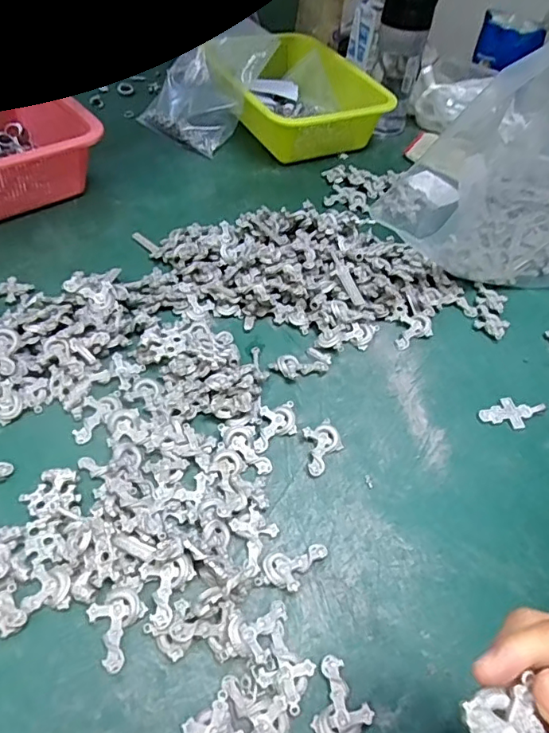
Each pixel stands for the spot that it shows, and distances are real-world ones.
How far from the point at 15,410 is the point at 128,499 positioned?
130 mm

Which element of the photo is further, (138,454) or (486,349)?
(486,349)

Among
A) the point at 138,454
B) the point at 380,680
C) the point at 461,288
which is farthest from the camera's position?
the point at 461,288

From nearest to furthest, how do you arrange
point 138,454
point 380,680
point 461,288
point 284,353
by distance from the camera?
point 380,680
point 138,454
point 284,353
point 461,288

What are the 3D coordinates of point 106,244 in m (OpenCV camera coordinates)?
(-0.182, -0.131, 0.576)

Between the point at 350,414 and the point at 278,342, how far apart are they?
100 mm

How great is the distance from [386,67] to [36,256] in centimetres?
56.0

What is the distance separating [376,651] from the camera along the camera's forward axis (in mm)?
328

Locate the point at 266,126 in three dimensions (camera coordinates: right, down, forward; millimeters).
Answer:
(-10, -316, 703)

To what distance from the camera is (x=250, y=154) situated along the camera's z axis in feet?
2.419

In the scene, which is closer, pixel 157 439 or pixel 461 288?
pixel 157 439

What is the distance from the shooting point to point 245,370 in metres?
0.441

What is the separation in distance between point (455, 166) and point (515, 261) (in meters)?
0.218

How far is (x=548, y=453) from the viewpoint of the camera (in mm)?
434

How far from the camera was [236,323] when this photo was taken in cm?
51.0

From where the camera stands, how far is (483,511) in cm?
39.4

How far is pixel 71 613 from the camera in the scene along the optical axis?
32.8 centimetres

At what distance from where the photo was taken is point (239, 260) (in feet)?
1.766

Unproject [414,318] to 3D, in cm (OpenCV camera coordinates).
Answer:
(13.6, -4.7, 52.0)

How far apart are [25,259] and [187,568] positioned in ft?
1.225

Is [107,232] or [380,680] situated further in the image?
[107,232]

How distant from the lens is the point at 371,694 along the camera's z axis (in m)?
0.313

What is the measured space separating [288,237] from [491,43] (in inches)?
90.02
